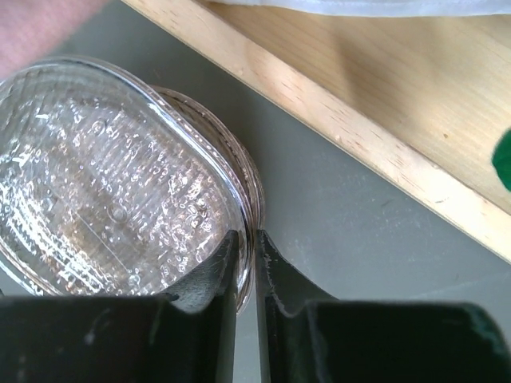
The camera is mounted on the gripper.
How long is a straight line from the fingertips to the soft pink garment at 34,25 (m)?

roughly 0.196m

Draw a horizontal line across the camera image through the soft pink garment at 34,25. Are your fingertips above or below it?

below

